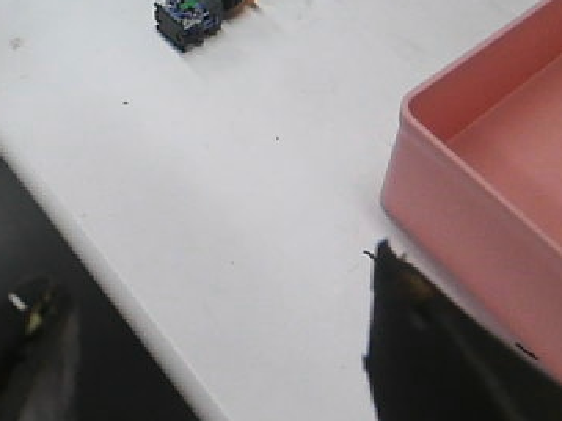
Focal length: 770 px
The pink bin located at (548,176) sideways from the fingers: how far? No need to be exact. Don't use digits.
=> two hundred sixteen millimetres to the right
